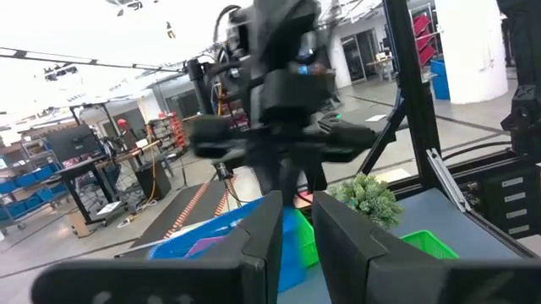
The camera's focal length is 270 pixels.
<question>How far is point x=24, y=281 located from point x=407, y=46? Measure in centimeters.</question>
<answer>Around 425 cm, point to point.</answer>
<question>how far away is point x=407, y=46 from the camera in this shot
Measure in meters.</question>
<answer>The depth is 0.58 m.</answer>
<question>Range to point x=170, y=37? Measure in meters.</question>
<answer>Its depth is about 4.38 m.</answer>
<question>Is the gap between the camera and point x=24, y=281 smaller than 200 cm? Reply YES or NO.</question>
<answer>NO</answer>
